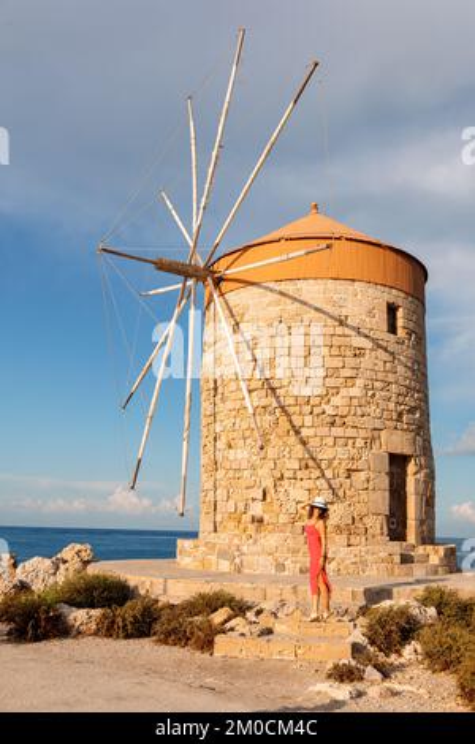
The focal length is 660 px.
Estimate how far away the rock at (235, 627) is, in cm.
826.6
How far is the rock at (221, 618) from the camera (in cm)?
858.6
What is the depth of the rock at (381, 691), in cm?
622.3
